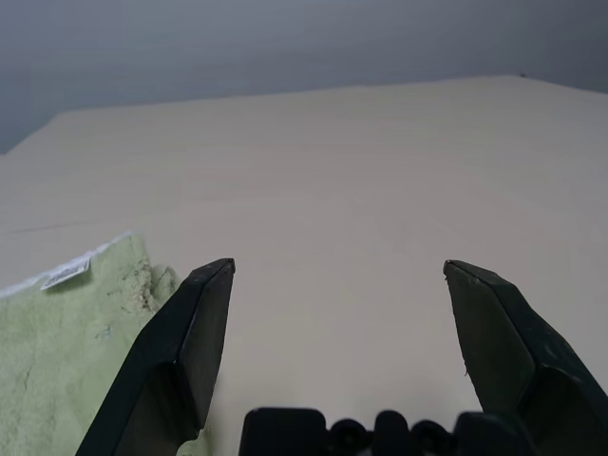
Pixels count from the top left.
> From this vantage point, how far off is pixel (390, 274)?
28.8 cm
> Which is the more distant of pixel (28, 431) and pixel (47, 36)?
Pixel (47, 36)
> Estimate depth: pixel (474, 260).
30.2 cm
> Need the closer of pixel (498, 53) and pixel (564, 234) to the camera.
Pixel (564, 234)
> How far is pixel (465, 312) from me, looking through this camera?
10.6 cm
